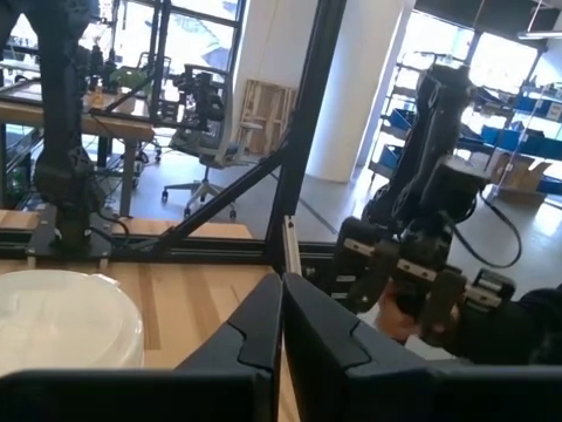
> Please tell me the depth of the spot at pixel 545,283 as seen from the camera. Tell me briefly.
332.5 cm, roughly.
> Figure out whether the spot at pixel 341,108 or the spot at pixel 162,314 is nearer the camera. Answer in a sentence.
The spot at pixel 162,314 is nearer the lens.
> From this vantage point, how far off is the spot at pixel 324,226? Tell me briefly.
Depth: 337.2 cm.
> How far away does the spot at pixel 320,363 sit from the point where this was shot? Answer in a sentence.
The depth is 7.2 cm.
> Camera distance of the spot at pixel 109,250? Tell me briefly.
60.8 cm or so.
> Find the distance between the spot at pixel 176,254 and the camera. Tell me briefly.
65.9 cm.
